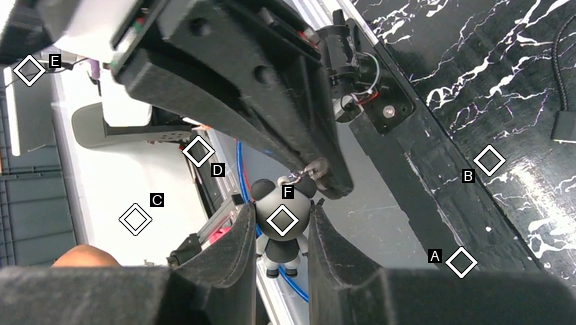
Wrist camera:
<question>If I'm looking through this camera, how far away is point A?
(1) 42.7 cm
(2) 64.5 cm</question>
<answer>1</answer>
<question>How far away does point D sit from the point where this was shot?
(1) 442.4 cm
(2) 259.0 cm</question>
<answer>2</answer>
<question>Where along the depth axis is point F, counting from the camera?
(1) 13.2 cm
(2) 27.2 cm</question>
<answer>1</answer>
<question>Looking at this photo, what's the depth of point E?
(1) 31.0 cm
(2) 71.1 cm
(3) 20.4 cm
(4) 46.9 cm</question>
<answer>2</answer>
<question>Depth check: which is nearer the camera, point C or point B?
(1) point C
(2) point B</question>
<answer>2</answer>
